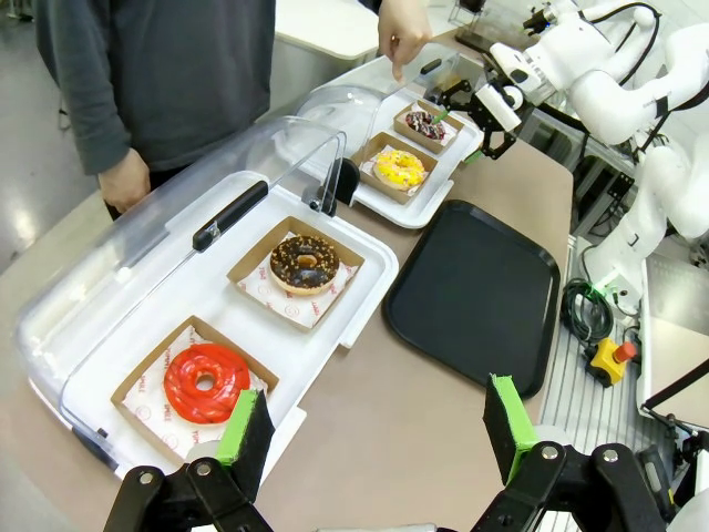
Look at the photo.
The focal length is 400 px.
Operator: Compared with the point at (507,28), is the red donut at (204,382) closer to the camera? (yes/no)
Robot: Yes
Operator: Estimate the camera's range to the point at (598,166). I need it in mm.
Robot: 1787mm, roughly.
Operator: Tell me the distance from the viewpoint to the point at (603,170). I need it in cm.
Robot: 177.7cm or so.
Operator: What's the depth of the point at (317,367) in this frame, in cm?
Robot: 46.4cm from the camera.
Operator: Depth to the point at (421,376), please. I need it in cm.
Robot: Somewhere near 50.3cm.
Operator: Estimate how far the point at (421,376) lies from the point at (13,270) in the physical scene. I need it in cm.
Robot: I'd say 164.4cm.
